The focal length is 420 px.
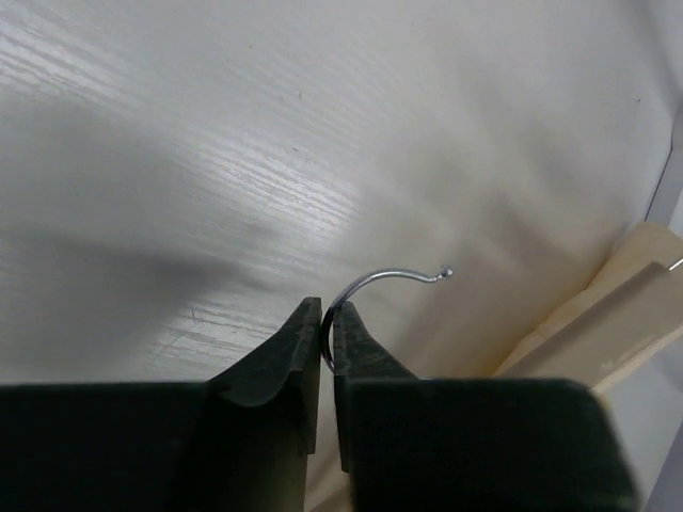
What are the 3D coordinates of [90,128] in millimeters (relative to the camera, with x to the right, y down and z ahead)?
(-75, -40, 123)

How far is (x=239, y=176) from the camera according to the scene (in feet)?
0.50

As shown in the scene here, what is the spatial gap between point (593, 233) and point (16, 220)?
352mm

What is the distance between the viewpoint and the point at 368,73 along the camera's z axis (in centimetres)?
17.2

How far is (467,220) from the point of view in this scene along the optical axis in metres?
0.23

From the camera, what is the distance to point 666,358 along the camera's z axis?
521mm

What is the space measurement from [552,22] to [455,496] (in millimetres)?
273

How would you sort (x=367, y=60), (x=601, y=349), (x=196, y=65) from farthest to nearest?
1. (x=601, y=349)
2. (x=367, y=60)
3. (x=196, y=65)

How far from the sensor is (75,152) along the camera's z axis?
0.399 feet

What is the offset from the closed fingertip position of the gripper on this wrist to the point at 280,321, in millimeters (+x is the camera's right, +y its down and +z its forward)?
(-21, 9, 28)

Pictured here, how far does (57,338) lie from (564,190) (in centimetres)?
29.1

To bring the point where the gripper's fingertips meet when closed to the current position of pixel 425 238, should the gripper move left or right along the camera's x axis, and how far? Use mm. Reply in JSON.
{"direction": "right", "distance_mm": 47}

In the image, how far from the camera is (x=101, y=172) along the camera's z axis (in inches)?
5.00

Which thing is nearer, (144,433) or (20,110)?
(144,433)

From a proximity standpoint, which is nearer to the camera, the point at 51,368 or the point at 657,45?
the point at 51,368

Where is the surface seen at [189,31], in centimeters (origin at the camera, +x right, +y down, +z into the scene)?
(-4.9, -7.3, 13.1)

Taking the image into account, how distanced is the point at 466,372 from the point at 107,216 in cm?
22.3

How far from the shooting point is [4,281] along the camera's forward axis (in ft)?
0.39

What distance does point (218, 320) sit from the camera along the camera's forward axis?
0.529 feet

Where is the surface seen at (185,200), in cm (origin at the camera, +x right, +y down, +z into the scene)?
(-5.5, -2.1, 14.3)

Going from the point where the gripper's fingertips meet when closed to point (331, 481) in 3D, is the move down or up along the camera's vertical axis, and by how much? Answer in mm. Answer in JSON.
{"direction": "down", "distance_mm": 101}

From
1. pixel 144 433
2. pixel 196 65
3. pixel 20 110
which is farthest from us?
pixel 196 65

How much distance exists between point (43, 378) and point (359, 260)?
0.13 m

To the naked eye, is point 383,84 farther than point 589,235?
No

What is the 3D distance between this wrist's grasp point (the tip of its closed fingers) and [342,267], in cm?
4.2

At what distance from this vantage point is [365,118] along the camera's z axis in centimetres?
17.6

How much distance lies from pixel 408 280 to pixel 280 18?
0.13 metres
